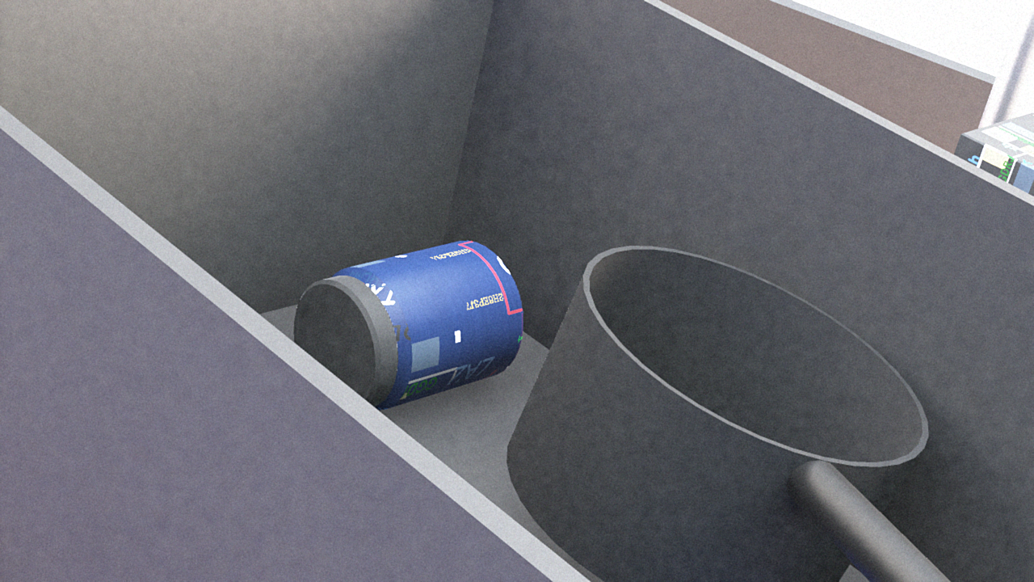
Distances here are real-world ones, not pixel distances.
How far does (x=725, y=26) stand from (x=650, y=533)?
27.49 inches

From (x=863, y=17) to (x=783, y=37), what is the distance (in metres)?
3.58

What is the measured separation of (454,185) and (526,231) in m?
0.06

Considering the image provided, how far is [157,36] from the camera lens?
86.6cm

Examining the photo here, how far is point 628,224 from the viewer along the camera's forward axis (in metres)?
0.98

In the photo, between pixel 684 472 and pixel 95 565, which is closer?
pixel 95 565

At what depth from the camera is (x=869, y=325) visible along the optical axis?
876 mm

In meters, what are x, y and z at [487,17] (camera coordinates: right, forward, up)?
(-0.017, 1.021, 0.155)

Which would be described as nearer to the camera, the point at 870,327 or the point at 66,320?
the point at 66,320

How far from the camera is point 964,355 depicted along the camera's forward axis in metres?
0.84

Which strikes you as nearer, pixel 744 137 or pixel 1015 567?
pixel 1015 567

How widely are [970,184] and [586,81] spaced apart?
241 mm

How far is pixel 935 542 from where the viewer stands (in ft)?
2.86

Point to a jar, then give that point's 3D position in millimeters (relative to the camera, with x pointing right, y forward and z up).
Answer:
[414,322], at (-52, 908, -16)

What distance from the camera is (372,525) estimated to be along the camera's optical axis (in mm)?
539

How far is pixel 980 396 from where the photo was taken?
33.00 inches

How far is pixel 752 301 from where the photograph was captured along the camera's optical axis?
34.96 inches

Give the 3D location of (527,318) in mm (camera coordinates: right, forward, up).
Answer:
(6, 1049, -16)
